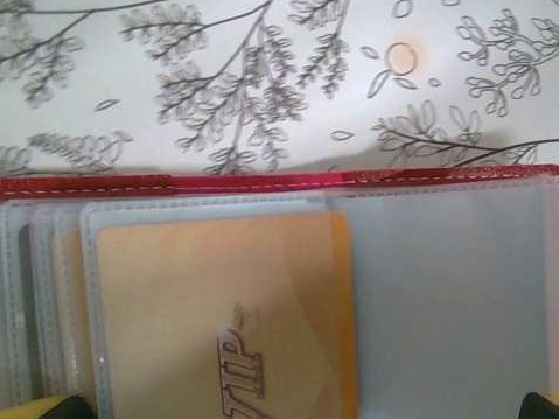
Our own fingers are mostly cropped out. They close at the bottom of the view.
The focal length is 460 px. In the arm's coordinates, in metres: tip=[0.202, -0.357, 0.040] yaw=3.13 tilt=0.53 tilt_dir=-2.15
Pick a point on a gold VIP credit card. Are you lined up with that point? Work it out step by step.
Gold VIP credit card: at (226, 365)
Where the gripper would land: (291, 402)
Error right in the picture ≈ -0.014 m
Error up in the picture ≈ 0.010 m
Picture right, in the arm's axes = (cos(yaw), sin(yaw)) = (cos(3.13), sin(3.13)) = (-1.000, 0.012)
Picture up, in the arm's axes = (-sin(yaw), cos(yaw)) = (-0.012, -1.000)
Move = error right × picture right + error up × picture up = -0.014 × (-1.000, 0.012) + 0.010 × (-0.012, -1.000) = (0.014, -0.010) m
New position = tip + move = (0.202, -0.357) + (0.014, -0.010) = (0.216, -0.367) m
Length of the move = √(0.014² + (-0.010)²) = 0.017 m
Lined up (within 0.02 m)? 0.017 < 0.02, so yes
